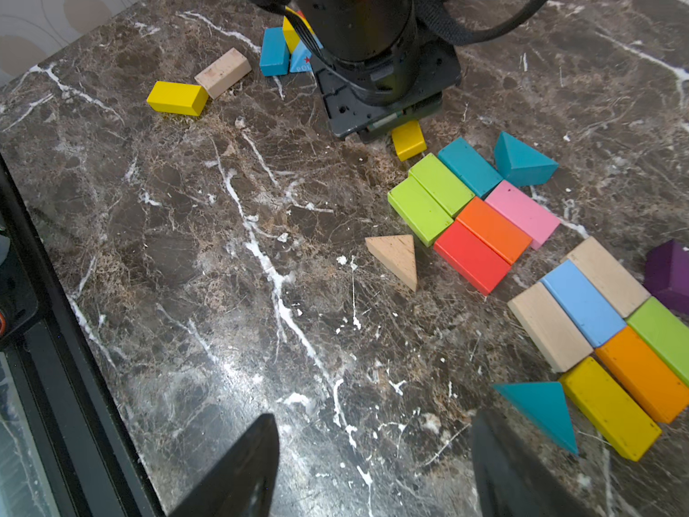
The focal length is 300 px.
**Question:** Can you tell if the spot at pixel (358,12) is closer to the camera than the spot at pixel (639,418)? Write 1 for yes and 0 for no.
**Answer:** 1

**Question:** Can you tell if the teal wedge near (546,411) is closer to the camera than the worktop near (225,313)? Write 1 for yes and 0 for no.
**Answer:** 1

**Question:** Can you tell if the spot at pixel (465,393) is closer to the camera than the spot at pixel (149,19)? Write 1 for yes and 0 for no.
**Answer:** 1

